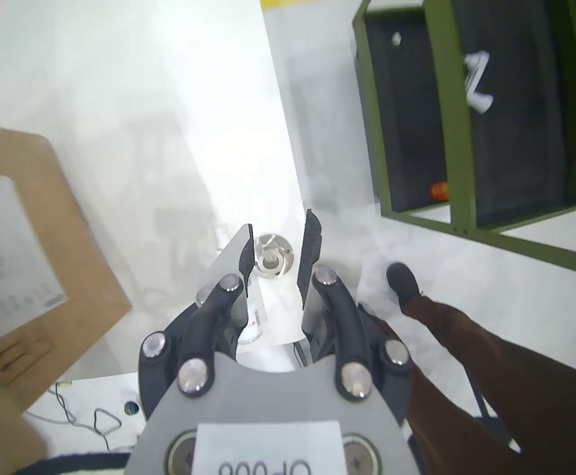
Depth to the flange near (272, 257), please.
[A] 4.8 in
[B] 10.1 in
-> [B]
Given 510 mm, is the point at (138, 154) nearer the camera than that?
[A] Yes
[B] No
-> [A]
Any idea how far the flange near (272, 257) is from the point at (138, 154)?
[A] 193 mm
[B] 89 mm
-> [A]
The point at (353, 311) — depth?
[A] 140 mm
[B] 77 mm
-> [B]
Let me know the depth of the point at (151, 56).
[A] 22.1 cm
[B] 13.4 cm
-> [A]
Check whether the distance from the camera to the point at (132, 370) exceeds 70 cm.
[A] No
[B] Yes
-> [A]
